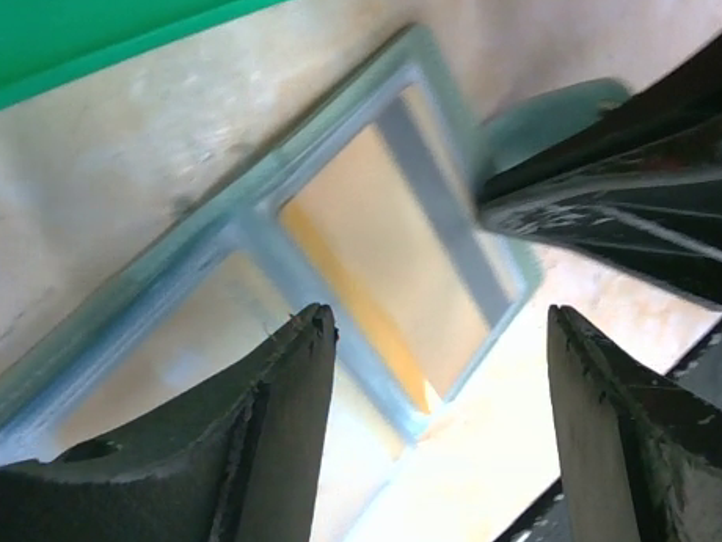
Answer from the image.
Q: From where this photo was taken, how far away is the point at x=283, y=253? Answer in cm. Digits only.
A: 17.7
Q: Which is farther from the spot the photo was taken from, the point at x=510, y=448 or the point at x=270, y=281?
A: point at x=510, y=448
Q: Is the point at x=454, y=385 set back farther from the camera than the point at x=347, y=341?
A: yep
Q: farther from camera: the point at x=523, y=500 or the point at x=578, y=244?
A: point at x=523, y=500
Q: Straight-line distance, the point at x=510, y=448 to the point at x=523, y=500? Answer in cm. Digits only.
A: 2.7
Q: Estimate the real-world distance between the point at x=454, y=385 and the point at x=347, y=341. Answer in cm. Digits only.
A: 5.0
